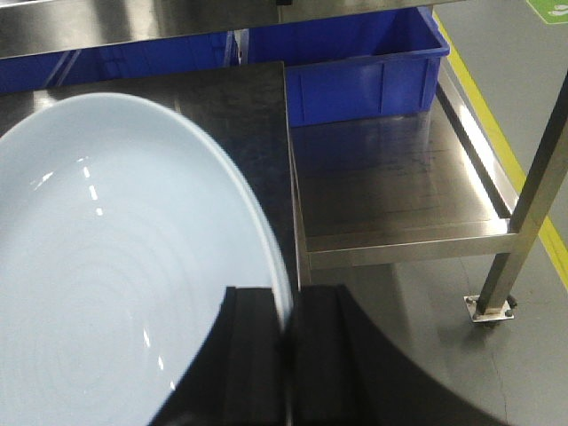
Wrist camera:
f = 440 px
[request] Estimate depth: the point at 506,311.
1) 81 inches
2) 41 inches
3) 162 inches
4) 323 inches
[reply] 2
[request] Could you estimate how far the side rack @ 390,177 is from the camera?
1) 38 inches
2) 11 inches
3) 21 inches
[reply] 1
[request] Is it the case that the side crate @ 364,67 is closer to the camera than the point at 267,161?
1) No
2) Yes
[reply] 1
[request] Pick the farther one: the point at 44,22 or the point at 323,154.
1) the point at 323,154
2) the point at 44,22
[reply] 1
[request] Guess how far the point at 67,256 is from the lens.
1) 14 inches
2) 26 inches
3) 7 inches
4) 4 inches
[reply] 3
[request] Depth reading at the point at 406,184?
1) 18 inches
2) 38 inches
[reply] 2
[request] Straight-line distance, the point at 406,184 to the side crate @ 364,67?
1) 38 inches
2) 70 inches
3) 21 inches
4) 12 inches
[reply] 4
[request] Distance between the side rack @ 390,177 and the point at 267,161 please
1) 24 inches
2) 5 inches
3) 11 inches
[reply] 1
